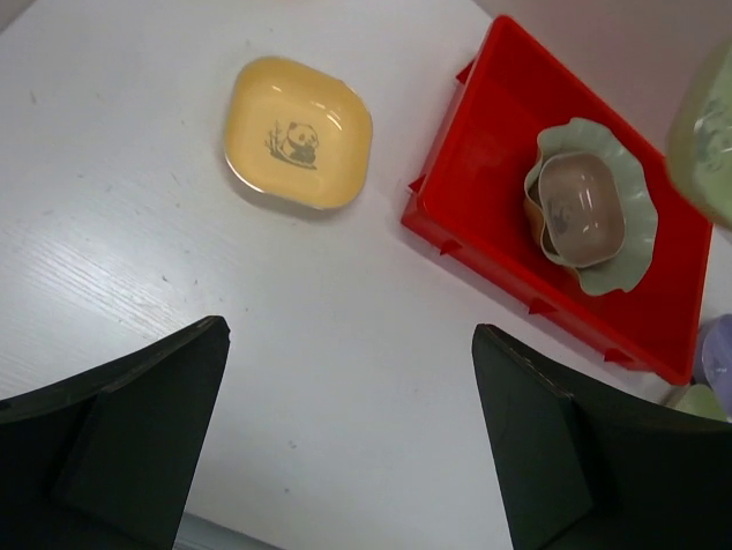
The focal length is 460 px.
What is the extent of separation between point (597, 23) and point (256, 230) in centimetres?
50.8

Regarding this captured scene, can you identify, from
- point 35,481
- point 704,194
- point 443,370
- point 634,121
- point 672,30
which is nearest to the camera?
point 35,481

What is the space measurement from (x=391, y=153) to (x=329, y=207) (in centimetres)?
12.6

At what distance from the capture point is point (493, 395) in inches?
4.90

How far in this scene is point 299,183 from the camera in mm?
461

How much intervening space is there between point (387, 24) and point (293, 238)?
0.977 feet

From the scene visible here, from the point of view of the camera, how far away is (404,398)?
1.561ft

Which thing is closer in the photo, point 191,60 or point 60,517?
point 60,517

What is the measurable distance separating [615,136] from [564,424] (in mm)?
639

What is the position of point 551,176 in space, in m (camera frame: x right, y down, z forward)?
(0.239, -0.127, 0.582)

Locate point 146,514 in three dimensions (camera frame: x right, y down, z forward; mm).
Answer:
(-48, 52, 97)

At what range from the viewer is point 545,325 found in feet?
1.893

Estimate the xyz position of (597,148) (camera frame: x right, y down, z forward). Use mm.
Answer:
(304, -166, 593)

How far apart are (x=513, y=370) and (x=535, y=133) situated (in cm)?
59.2

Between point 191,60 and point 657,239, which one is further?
point 657,239

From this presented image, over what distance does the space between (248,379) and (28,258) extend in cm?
20.2

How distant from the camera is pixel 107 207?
0.384 meters

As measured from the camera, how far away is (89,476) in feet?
0.254

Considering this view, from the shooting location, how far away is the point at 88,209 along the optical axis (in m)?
0.378

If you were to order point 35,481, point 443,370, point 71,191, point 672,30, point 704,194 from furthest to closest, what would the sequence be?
1. point 672,30
2. point 443,370
3. point 71,191
4. point 704,194
5. point 35,481

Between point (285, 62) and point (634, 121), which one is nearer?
point (285, 62)

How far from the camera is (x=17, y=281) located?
0.349m

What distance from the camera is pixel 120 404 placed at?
0.285 feet
